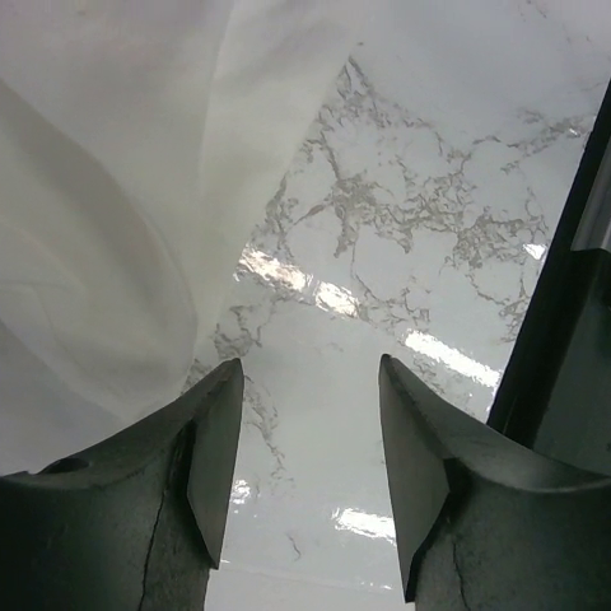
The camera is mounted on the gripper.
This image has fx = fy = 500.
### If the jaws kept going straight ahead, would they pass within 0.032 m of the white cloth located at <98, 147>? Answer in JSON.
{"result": false}

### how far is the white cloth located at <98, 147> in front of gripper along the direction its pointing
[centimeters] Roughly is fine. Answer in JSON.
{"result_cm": 6}

